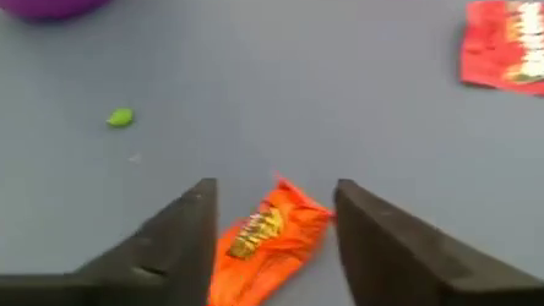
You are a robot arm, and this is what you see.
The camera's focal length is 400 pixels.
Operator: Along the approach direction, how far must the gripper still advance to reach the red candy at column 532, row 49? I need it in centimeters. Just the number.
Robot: 14.1
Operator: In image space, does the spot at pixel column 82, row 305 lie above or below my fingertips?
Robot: below
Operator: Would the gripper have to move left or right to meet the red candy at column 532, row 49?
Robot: right
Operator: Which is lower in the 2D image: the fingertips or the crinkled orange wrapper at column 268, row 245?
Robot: the crinkled orange wrapper at column 268, row 245
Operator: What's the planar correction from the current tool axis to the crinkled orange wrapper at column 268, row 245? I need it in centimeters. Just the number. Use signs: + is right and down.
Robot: [0.1, 5.0]
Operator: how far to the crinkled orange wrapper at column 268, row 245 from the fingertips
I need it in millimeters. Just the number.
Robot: 66
